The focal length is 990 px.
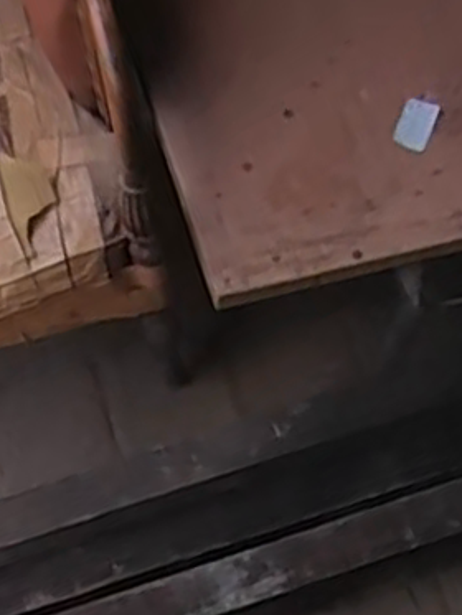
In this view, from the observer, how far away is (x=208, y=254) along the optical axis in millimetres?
1144

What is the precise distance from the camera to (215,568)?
124.1 cm

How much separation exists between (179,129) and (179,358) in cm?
44.5

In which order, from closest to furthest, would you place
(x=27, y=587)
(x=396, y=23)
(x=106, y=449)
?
(x=27, y=587) < (x=396, y=23) < (x=106, y=449)

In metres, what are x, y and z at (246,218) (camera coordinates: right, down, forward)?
(0.018, -0.100, 1.170)

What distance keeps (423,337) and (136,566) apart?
467mm

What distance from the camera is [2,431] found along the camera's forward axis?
159.1cm

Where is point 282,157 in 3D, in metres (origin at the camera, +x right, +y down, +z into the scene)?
(0.061, -0.174, 1.216)

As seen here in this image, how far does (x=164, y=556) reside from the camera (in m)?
1.241

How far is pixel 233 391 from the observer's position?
1552mm

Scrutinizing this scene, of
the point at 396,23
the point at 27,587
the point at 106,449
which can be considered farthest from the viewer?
the point at 106,449

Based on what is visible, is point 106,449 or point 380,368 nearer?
point 380,368

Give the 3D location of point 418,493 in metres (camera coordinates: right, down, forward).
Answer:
(0.252, 0.250, 1.305)

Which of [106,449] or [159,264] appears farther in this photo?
[106,449]

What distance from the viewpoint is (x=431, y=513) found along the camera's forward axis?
1.290 metres

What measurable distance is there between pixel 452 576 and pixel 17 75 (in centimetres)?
92.3

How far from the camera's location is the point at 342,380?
4.172 ft

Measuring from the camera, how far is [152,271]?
1228mm

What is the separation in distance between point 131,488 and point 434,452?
1.347ft

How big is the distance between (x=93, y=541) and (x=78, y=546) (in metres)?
0.020

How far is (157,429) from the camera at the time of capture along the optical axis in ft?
5.117

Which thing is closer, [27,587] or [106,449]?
[27,587]

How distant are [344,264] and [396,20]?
1.204 feet
